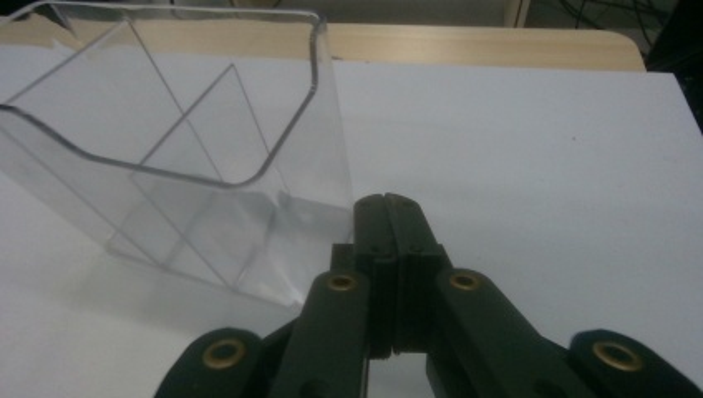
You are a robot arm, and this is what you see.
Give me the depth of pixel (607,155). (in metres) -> Its depth is about 0.197 m.
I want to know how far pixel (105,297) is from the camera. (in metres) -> The camera is 0.177 m from pixel (105,297).
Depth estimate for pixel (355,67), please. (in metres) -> That's 0.281 m.
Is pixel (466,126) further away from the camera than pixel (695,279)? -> Yes.
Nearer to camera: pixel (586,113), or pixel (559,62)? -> Pretty sure it's pixel (586,113).
